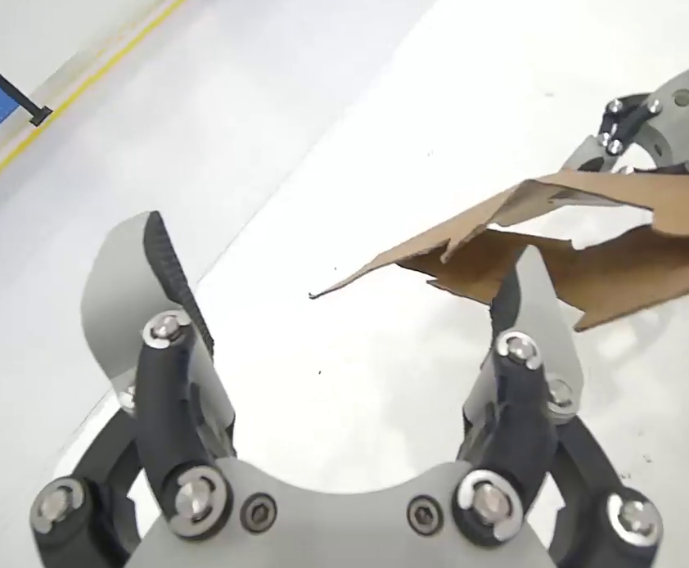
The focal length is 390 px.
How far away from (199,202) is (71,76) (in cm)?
168.5

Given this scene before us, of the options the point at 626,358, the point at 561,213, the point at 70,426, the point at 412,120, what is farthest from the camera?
the point at 70,426

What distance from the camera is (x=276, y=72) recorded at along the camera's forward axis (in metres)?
1.729

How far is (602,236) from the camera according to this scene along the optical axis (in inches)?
14.20

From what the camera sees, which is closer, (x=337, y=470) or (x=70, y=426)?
(x=337, y=470)

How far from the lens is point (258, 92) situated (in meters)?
1.701

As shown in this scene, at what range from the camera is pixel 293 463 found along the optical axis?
1.185 ft

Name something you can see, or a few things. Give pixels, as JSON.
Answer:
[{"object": "carton", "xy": [607, 242]}]

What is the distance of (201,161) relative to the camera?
1619mm

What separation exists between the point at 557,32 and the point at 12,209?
2.426m

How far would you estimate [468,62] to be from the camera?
492 millimetres

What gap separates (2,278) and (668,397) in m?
2.267

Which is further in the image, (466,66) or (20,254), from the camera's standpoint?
(20,254)

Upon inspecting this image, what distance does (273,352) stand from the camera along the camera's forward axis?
0.409 m

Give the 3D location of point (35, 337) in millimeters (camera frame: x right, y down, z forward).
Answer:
(-1206, 213, 1493)

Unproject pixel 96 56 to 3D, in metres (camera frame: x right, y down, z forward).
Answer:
(-1.624, -1.474, 2.318)

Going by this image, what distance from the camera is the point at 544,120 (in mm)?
426

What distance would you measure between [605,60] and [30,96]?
286.7cm
